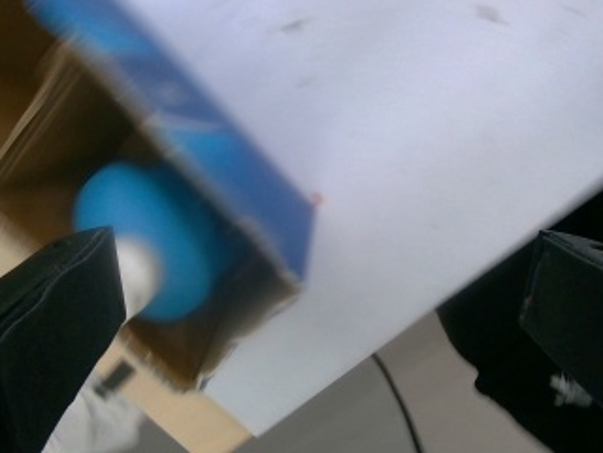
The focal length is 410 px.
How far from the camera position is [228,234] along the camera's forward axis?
0.228 meters

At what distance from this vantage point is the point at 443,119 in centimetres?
33.0

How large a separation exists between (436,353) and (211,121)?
3.279ft

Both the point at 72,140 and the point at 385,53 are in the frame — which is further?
the point at 385,53

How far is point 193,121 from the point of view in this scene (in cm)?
23.4

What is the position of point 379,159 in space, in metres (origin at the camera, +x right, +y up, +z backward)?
(0.064, 0.055, -0.340)

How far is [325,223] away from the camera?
35.7cm

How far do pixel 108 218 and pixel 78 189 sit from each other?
0.100 m

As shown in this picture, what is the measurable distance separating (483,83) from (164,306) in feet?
0.930

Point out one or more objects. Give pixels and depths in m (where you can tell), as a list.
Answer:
- bottle [155, 242]: 0.186 m
- box wall [230, 178]

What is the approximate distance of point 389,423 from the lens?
46.25 inches

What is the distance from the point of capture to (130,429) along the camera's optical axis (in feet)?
3.952

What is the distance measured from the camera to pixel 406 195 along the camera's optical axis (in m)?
0.348

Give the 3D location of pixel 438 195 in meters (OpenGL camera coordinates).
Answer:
(0.113, 0.026, -0.347)

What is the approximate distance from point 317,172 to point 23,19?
233mm

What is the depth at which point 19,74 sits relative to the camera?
0.947 ft

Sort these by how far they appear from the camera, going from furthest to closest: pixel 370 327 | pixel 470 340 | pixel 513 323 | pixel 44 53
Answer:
pixel 470 340 > pixel 513 323 > pixel 370 327 > pixel 44 53

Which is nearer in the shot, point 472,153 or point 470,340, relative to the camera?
point 472,153
